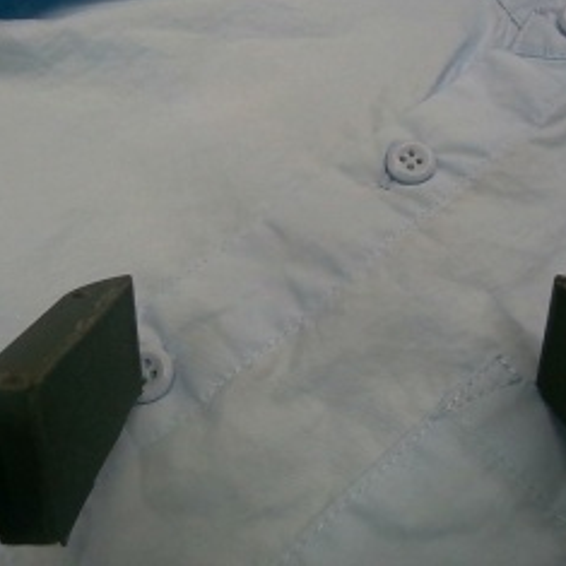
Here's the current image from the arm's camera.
Q: If a hook dragged the white button seen at (408, 155) horizontally until it lined up with the picture's centre, would it move right or left? Return JSON.
A: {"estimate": "left"}
Q: Seen through the front of a slide of this image, which side holds the white button seen at (408, 155), left or right? Return JSON.
A: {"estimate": "right"}
